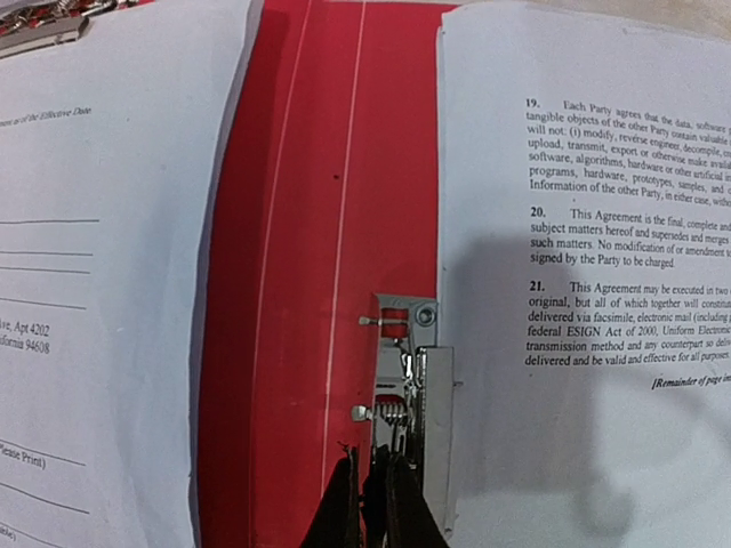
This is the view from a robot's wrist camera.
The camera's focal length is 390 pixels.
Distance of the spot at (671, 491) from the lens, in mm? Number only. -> 99
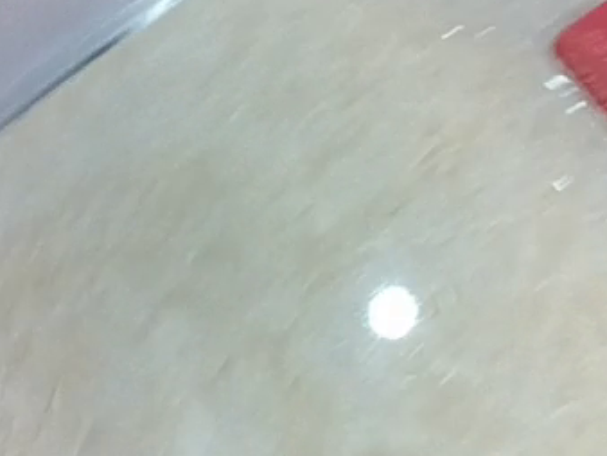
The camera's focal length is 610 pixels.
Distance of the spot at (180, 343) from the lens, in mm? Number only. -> 368
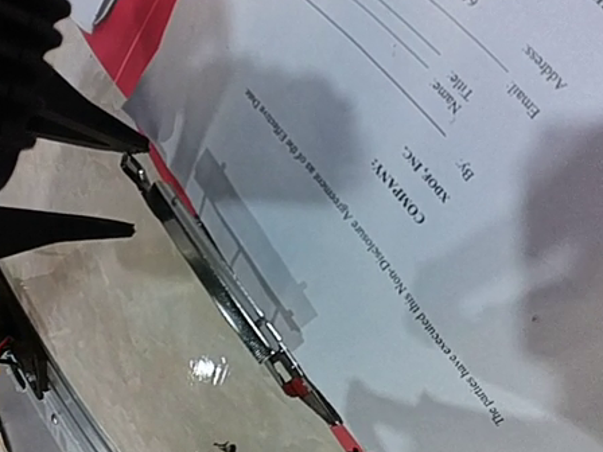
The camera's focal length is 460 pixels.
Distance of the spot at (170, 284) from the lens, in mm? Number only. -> 205
